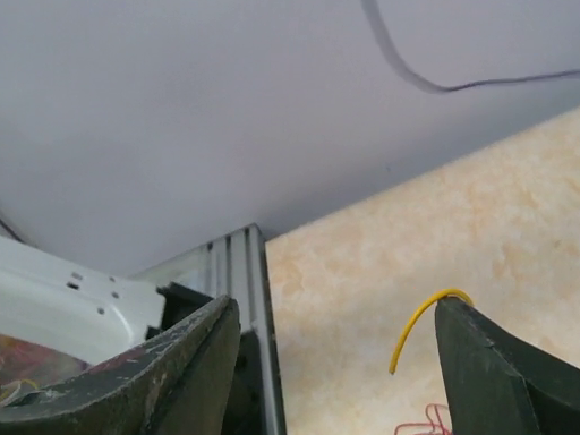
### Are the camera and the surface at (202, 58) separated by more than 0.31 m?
Yes.

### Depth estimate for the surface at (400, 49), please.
0.614 m.

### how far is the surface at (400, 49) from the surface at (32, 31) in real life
0.418 m.

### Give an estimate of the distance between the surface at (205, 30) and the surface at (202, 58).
0.033 m.

